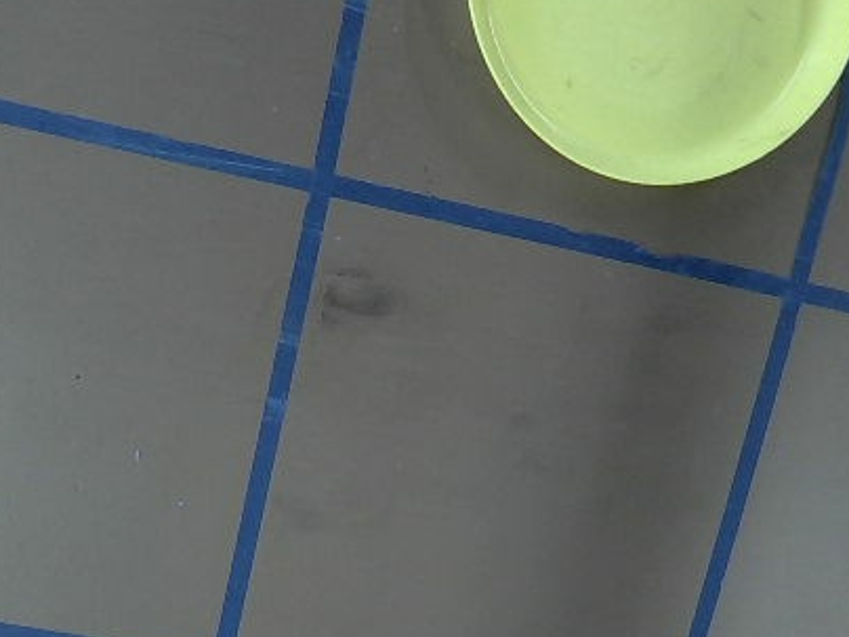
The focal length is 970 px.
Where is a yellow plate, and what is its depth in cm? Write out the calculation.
Position in the image: (669, 59)
Edges: (488, 70), (843, 70)
Span in the image = 843 − 488 = 355 px
Real span ≈ 16.4 cm
Depth = focal length × real span / span in the image = 970 × 16.4 / 355 = 44.8 cm
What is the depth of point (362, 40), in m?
0.43
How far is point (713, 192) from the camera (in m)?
0.46
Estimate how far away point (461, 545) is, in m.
0.48
